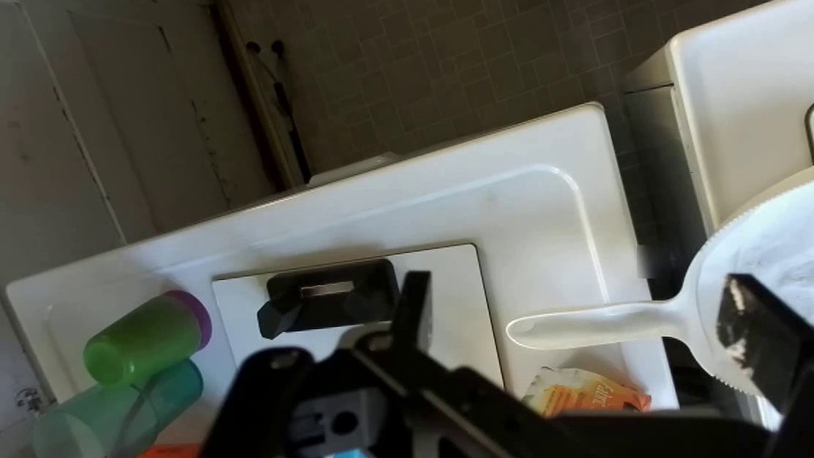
Q: Edge to edge, how wide is the green cup near (x=147, y=338)?
A: ~6.9 cm
